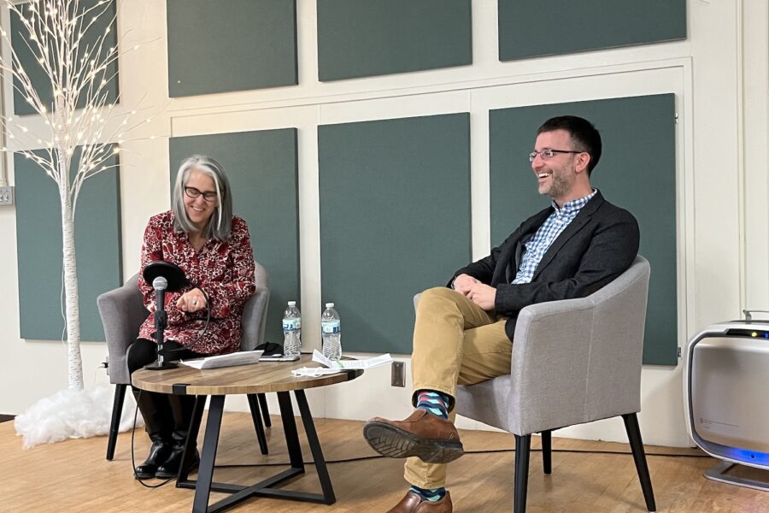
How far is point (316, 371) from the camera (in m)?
2.74
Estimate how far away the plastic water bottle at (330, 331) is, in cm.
351.8
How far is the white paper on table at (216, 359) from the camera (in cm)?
295.3
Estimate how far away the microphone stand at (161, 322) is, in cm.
307.8
